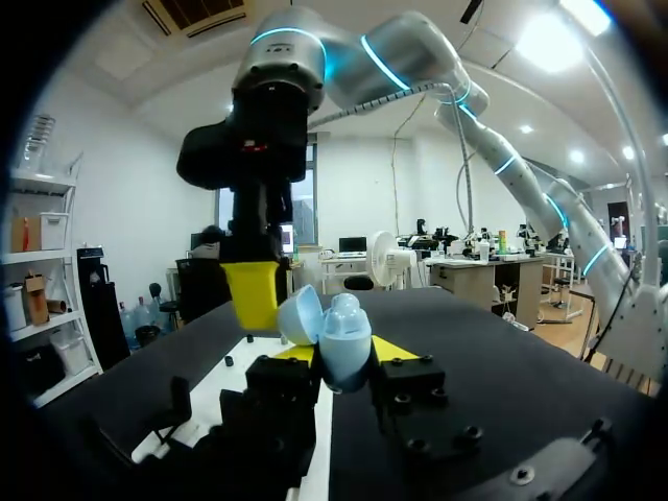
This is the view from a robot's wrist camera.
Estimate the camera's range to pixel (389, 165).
276.5 centimetres
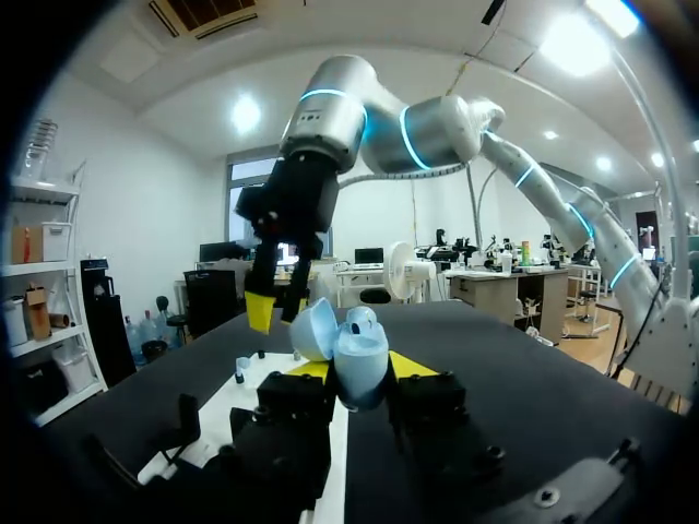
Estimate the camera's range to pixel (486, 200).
264.7 centimetres
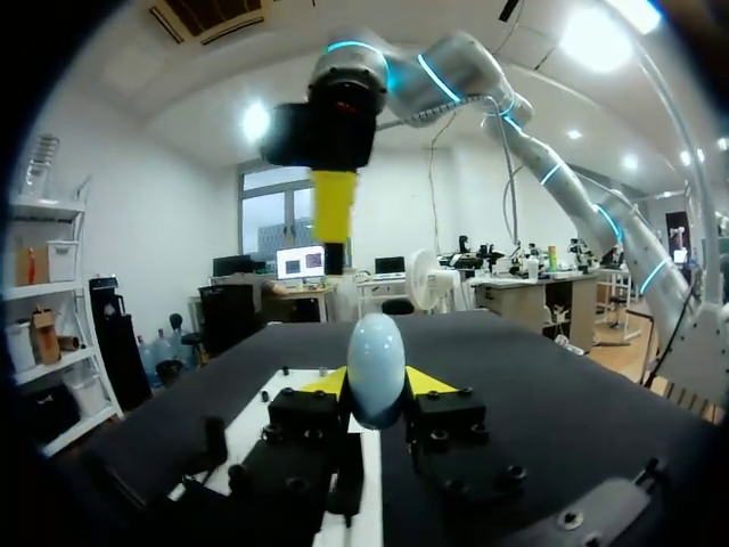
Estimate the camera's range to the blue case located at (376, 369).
9.2 centimetres
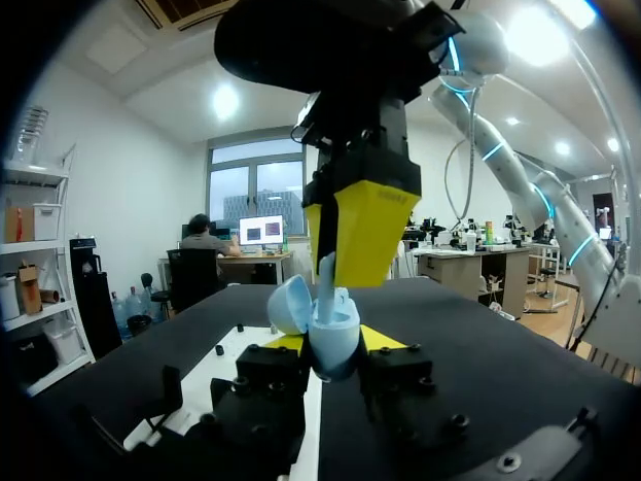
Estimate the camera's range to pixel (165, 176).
221.4 centimetres
